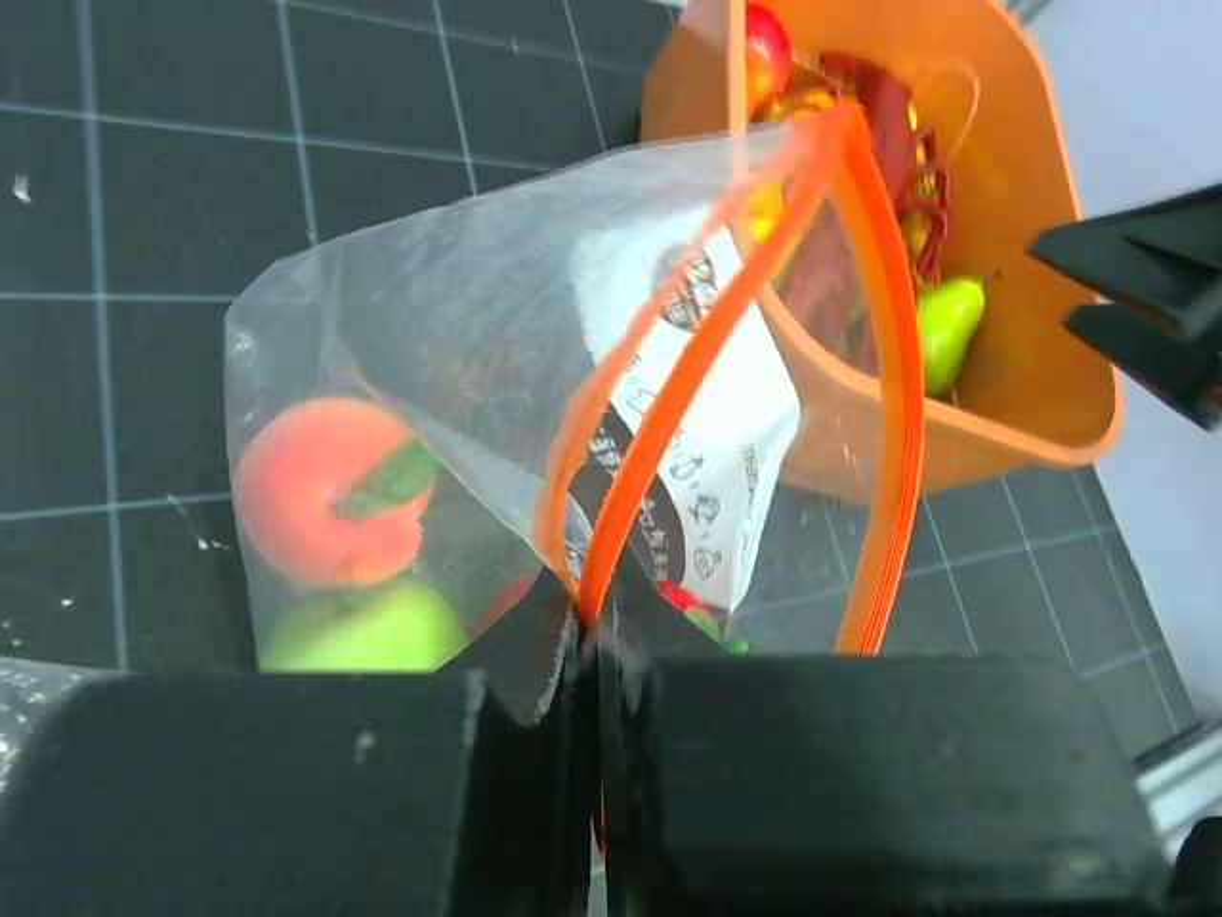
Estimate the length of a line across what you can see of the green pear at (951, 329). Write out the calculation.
Actual span ≈ 7.3 cm
Edges: (951, 279), (951, 386)
Span in pixels = 386 − 279 = 107 px
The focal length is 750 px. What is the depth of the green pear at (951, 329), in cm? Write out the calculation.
Depth = focal length × actual span / span in pixels = 750 × 7.3 / 107 = 51.2 cm
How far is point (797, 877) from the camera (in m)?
0.029
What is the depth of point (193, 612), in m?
0.338
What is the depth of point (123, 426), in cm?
35.0
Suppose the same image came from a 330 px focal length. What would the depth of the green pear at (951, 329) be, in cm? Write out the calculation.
Depth = focal length × actual span / span in pixels = 330 × 7.3 / 107 = 22.5 cm
